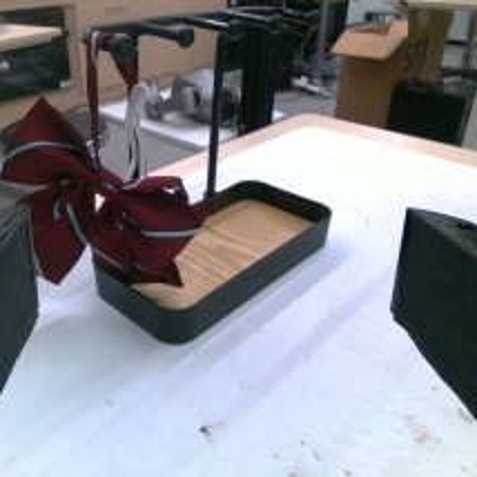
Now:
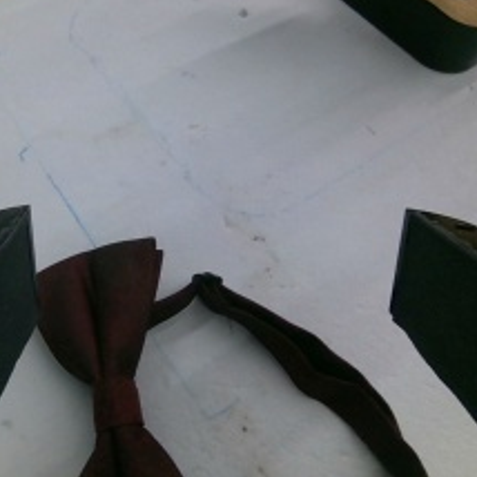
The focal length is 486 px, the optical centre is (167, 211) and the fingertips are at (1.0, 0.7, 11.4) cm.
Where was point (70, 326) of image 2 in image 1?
out of view
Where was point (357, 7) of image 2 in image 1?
[112, 303]
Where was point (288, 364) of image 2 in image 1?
out of view
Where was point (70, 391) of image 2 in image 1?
out of view
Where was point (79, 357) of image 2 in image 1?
out of view
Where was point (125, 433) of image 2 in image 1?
out of view
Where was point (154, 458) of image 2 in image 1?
out of view
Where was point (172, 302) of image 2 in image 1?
out of view
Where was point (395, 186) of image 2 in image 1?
[122, 449]
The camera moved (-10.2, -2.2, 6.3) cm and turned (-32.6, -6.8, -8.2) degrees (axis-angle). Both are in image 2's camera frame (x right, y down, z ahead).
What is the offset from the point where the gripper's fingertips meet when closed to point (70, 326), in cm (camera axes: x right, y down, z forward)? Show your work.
In image 1: out of view, so can't triangulate
Estimated depth ≈ 17.7 cm
Right of the camera = (x − centre x) × depth / focal length = (70 − 167) × 17.7 / 486 = -3.5 cm
Down from the camera = (y − centre y) × depth / focal length = (326 − 211) × 17.7 / 486 = 4.2 cm
From the fingertips = (right, down, depth) − fingertips = (-3.5, 4.2, 17.7) − (1.0, 0.7, 11.4) = (-4.5, 3.5, 6.3) cm
Between the fingers? no
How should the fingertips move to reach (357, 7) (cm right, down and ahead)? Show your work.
In image 1: (112, 303)
Lens distortion: small
Without the rotation = (112, 303) rotated by (32.6, 6.8, 8.2) degrees = (178, 12)
Parallax in x = 178 − 357 = -179 px
Pixels from centre = 178 − 167 = 11 px
Depth = (focal length × move right − pixels from centre × move ahead) / parallax = (486 × (-10.2) − 11 × 6.3) / (-179) = (-4957.2 − 69.3) / (-179) = -5026.5 / (-179) = 28.1 cm
Right of the camera ≈ 11.1 cm
Down from the camera ≈ -11.9 cm
From the fingertips = (right, down, depth) − fingertips = (11.1, -11.9, 28.1) − (1.0, 0.7, 11.4) = (10.1, -12.6, 16.7) cm
Between the fingers? no
